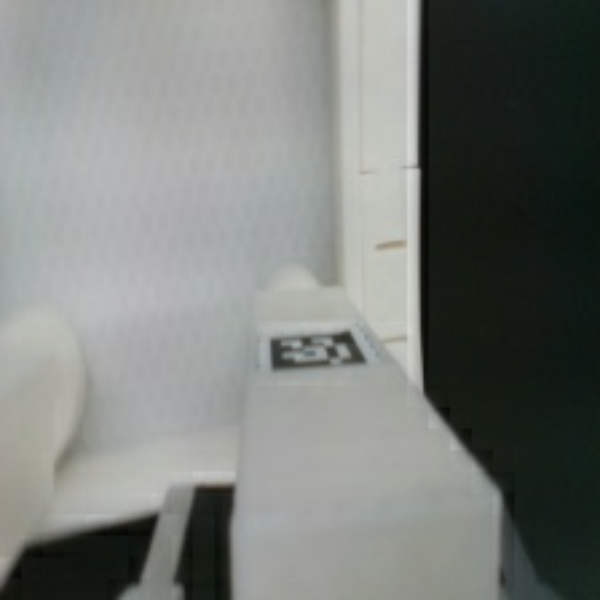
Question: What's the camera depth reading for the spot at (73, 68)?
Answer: 0.166 metres.

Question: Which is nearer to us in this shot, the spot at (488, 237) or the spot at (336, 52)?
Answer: The spot at (336, 52).

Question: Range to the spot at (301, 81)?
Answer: 0.174 metres.

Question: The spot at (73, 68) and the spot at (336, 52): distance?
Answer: 0.102 metres.

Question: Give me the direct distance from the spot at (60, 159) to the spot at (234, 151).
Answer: 0.068 metres.

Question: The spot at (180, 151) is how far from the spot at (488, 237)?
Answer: 0.134 metres.

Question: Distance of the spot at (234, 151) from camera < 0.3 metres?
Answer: Yes.

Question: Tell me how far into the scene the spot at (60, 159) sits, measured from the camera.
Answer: 0.168 metres.

